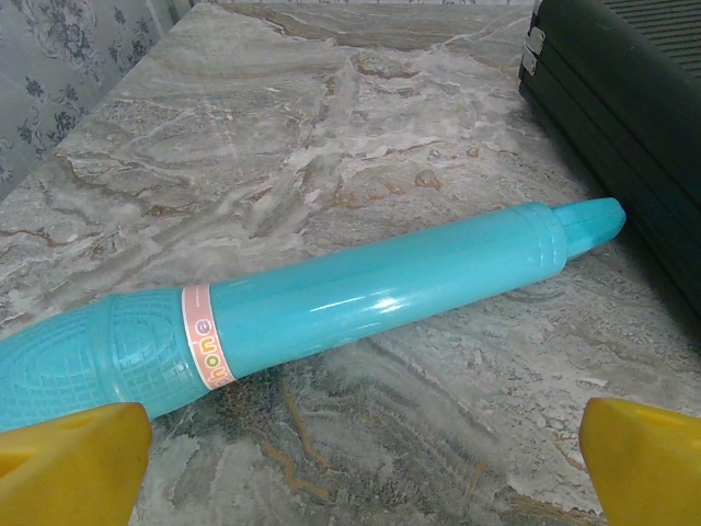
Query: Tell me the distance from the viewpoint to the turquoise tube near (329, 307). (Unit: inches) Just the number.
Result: 5.7
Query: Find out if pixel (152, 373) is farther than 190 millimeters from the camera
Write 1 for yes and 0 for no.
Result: 0
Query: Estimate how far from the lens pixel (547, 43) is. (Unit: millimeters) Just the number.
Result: 216
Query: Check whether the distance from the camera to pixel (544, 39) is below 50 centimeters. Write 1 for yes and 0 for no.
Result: 1
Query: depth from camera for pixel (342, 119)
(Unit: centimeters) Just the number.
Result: 26.6
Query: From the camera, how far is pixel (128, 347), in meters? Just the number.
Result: 0.131
